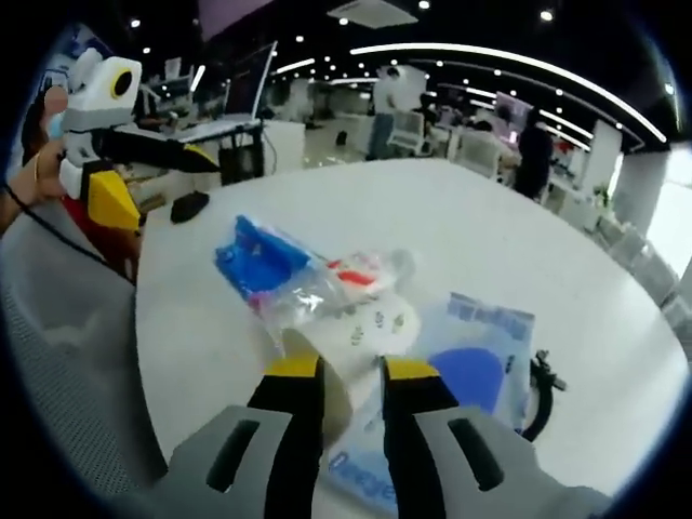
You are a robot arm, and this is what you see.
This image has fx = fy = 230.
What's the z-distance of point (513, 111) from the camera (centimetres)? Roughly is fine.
Around 202 centimetres
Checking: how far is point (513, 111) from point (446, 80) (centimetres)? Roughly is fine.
Around 242 centimetres
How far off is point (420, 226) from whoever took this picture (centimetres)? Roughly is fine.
Around 39 centimetres
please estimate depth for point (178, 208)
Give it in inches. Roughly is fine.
Around 13 inches
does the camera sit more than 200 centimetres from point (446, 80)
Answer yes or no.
Yes
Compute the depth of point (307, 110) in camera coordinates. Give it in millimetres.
Around 4277 millimetres
